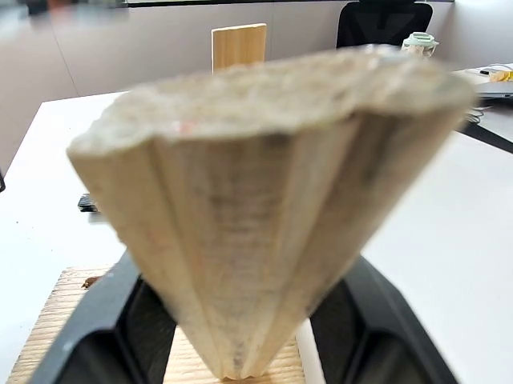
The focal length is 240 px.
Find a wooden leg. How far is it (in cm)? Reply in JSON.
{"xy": [256, 208], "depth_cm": 4.5}
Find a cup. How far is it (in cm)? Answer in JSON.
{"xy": [422, 42], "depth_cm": 68.1}
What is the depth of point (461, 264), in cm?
29.0
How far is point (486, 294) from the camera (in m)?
0.261
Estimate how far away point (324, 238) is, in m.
0.051
